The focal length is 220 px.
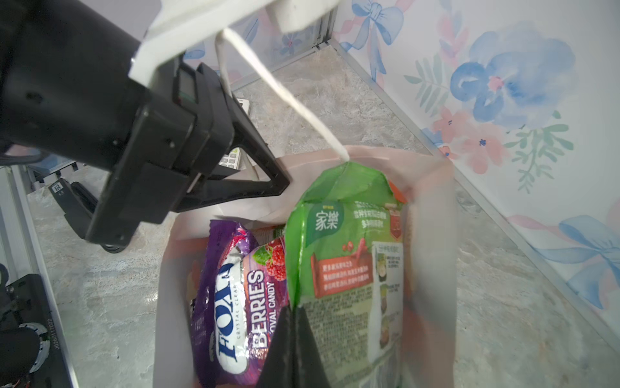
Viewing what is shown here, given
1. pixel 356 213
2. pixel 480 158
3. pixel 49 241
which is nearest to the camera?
pixel 356 213

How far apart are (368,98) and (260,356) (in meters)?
0.511

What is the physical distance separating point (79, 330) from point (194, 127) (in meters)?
0.438

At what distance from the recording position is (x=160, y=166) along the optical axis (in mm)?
79

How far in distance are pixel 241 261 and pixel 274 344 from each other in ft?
0.307

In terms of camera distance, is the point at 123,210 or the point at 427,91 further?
the point at 427,91

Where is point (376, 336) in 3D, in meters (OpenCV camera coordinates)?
(0.043, 0.069, 0.112)

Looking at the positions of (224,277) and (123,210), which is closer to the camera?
(123,210)

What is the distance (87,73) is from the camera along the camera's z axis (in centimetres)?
7.5

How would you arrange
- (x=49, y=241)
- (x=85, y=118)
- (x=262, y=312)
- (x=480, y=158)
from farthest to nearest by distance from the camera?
(x=480, y=158)
(x=49, y=241)
(x=262, y=312)
(x=85, y=118)

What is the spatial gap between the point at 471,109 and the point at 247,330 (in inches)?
19.50

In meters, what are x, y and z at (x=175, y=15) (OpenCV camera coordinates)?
(-0.042, -0.060, 0.078)

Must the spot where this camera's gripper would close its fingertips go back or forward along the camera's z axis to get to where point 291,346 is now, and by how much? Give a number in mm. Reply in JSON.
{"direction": "back", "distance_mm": 25}

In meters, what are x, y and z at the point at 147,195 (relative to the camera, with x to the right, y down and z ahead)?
(-0.057, 0.001, 0.085)

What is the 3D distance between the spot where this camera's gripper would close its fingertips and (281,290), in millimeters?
57

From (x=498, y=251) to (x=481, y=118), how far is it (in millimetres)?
229

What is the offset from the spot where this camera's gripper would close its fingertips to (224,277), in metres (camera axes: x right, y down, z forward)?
(-0.048, 0.006, 0.062)

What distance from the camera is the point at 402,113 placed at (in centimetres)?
51.4

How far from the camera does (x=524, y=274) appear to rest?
38.9cm

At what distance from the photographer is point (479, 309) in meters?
0.365

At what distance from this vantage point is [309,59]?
537 mm

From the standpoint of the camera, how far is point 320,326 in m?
0.077

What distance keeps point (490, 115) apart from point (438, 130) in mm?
94

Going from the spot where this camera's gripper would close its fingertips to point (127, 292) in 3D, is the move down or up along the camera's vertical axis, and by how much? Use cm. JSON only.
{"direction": "down", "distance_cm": 9.6}

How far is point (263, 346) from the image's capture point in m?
0.146

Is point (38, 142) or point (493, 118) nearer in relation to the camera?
point (38, 142)

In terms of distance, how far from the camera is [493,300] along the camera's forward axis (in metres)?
0.371
